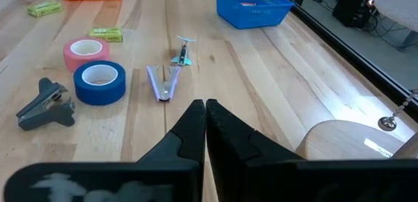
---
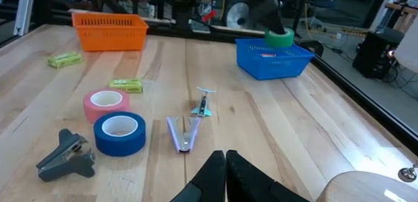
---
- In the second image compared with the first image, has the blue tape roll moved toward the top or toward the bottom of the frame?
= toward the bottom
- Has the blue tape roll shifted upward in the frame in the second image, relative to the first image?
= no
